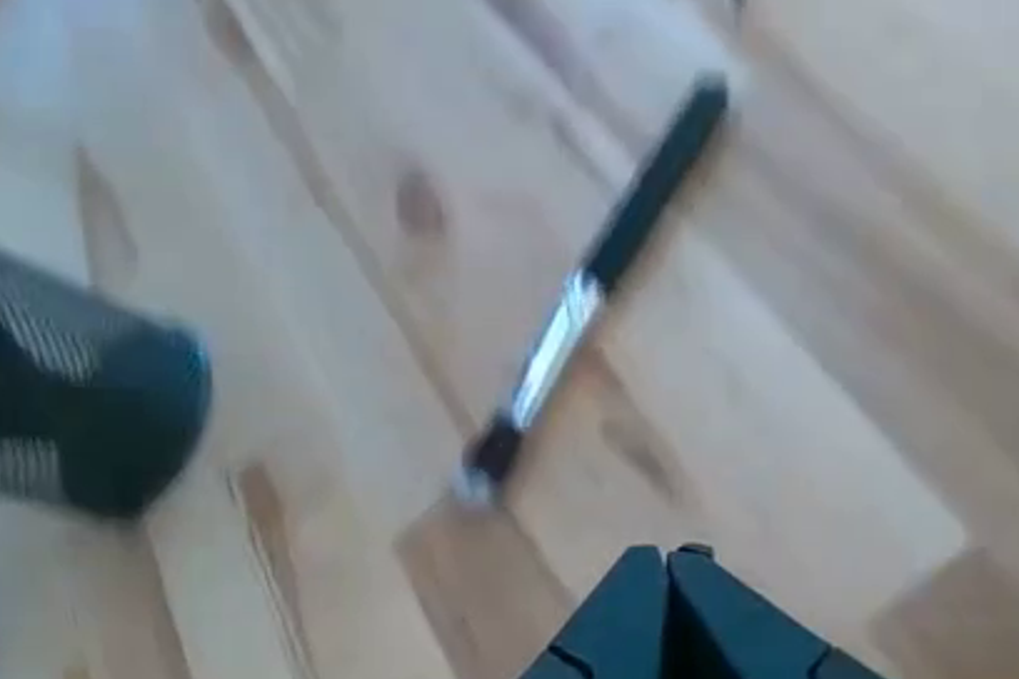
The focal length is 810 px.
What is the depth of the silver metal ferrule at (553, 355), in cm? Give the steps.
Physical span: about 4.8 cm
Opposite edges: (519, 427), (591, 278)
Span in the image = sqrt((591 - 519)^2 + (427 - 278)^2) = 165 px
Depth = focal length * physical span / span in the image = 810 * 4.8 / 165 = 23.6 cm
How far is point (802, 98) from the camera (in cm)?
23.5
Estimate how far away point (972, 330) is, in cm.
19.7
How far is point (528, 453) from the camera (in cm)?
24.0
